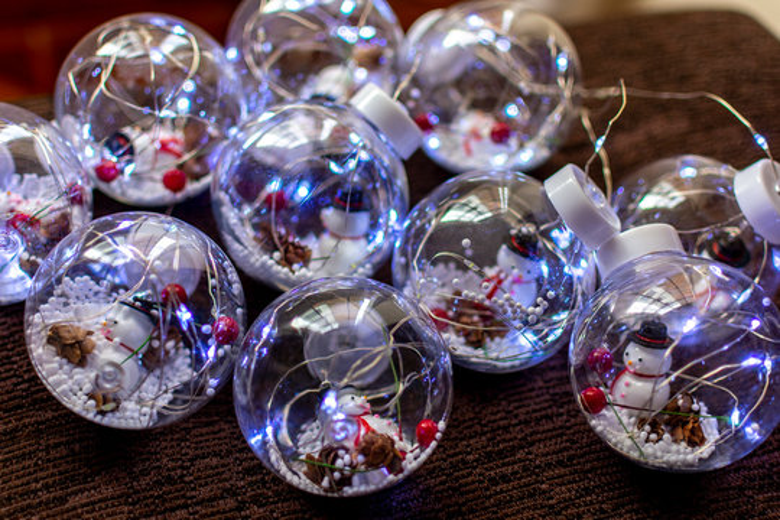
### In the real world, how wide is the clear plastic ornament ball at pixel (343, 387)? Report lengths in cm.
Roughly 7.8 cm

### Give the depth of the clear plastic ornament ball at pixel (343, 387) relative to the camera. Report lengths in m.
Roughly 0.419 m

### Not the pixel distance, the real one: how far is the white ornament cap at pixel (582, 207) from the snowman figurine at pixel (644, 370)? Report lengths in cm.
Roughly 6.7 cm

